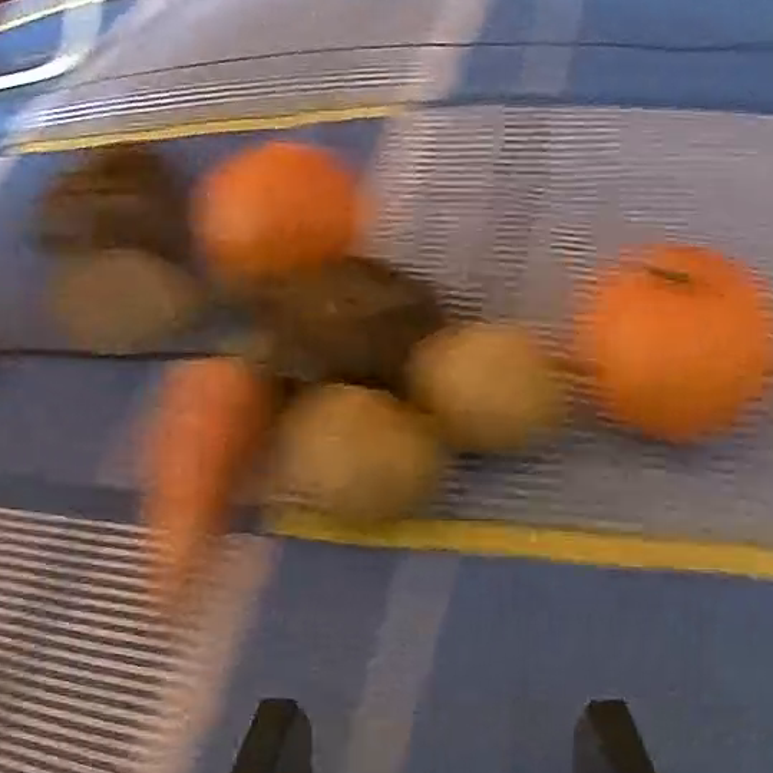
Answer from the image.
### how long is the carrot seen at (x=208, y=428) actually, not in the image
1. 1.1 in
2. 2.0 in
2

